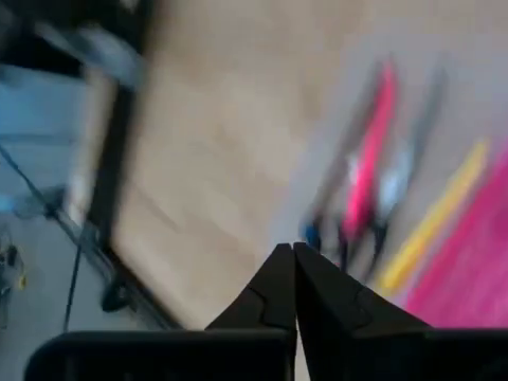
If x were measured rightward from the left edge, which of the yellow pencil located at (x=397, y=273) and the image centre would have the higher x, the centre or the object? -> the object
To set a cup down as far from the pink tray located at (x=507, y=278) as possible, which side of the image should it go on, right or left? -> left
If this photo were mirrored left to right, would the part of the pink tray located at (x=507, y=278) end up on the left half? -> yes
